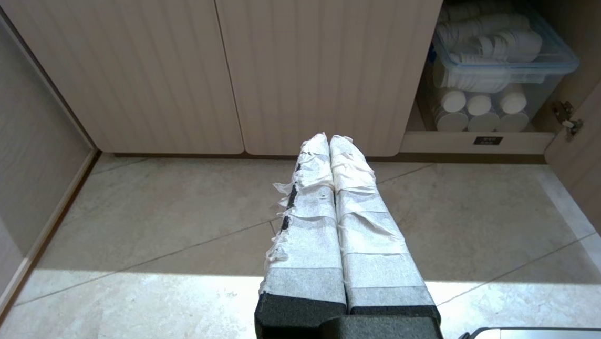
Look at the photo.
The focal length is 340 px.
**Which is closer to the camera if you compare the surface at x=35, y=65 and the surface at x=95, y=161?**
the surface at x=35, y=65

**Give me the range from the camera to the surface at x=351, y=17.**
26 inches

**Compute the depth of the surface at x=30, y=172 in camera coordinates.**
31 inches

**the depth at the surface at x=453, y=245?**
32 inches

